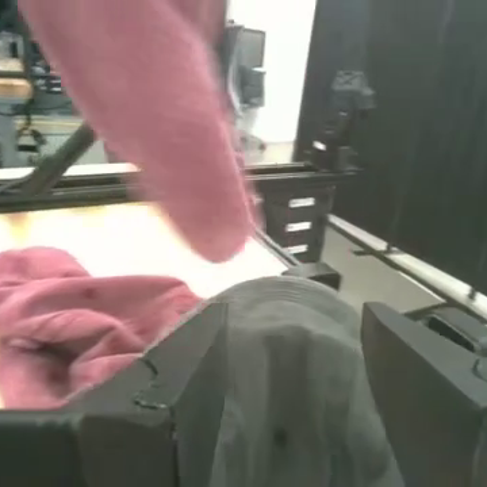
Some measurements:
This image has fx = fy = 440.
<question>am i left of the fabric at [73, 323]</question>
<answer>no</answer>
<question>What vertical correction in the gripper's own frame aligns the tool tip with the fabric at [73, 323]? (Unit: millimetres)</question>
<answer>74 millimetres down</answer>
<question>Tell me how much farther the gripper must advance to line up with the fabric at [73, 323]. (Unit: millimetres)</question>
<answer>about 128 millimetres</answer>
